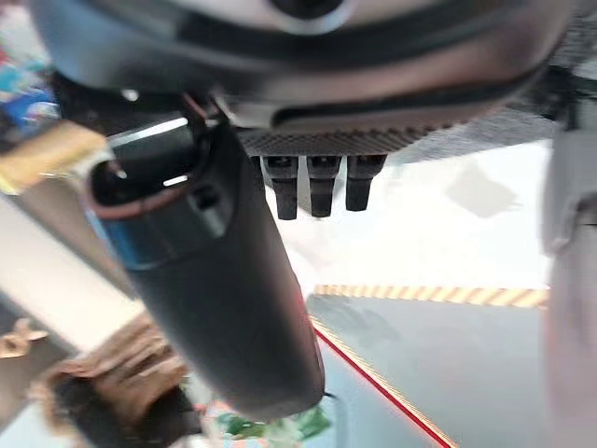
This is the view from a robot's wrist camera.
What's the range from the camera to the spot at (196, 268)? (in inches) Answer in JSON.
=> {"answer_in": 2.4}
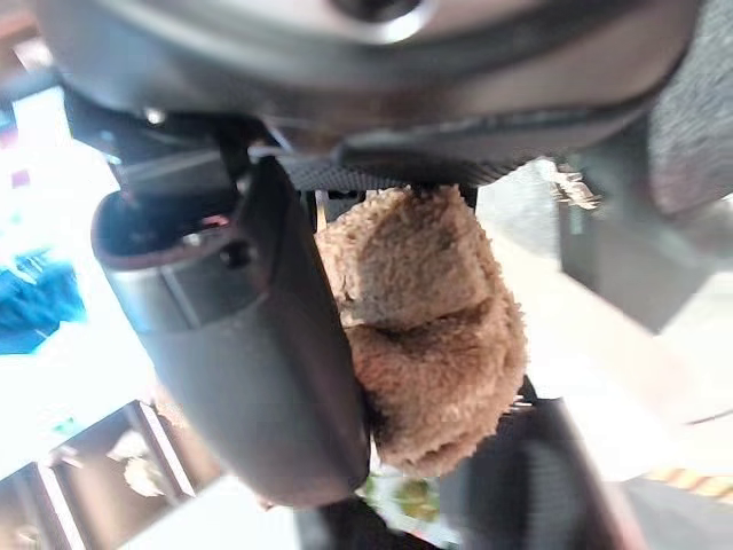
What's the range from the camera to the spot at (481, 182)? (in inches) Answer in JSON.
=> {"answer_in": 3.2}
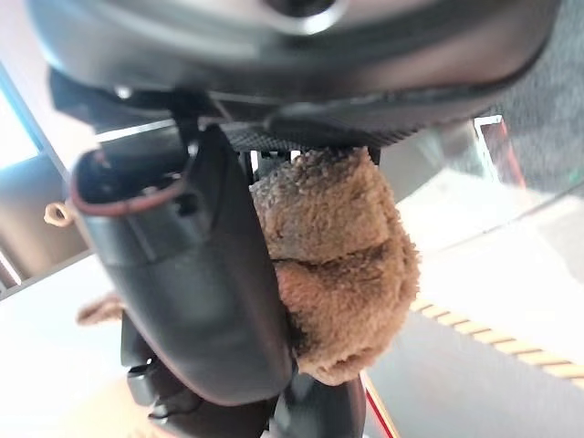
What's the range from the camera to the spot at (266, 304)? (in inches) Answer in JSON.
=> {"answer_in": 2.8}
